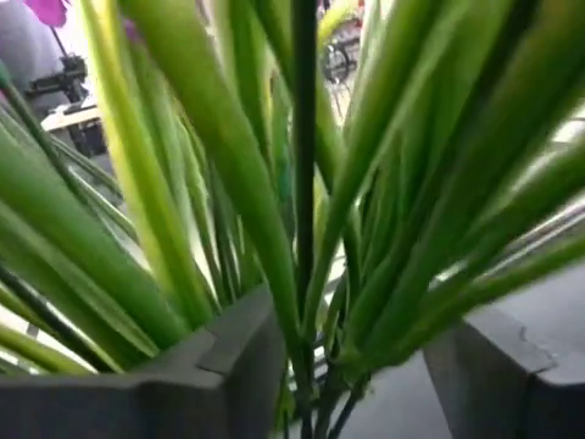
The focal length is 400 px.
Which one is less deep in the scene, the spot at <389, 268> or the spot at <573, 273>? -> spot at <389, 268>
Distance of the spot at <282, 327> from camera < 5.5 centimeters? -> no
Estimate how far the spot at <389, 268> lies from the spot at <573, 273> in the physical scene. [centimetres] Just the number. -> 35.4
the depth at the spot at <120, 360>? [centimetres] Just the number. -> 9.7
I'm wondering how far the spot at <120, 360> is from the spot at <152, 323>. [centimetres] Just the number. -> 1.3
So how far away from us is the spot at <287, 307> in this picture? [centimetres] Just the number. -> 8.7
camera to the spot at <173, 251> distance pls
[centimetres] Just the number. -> 9.9
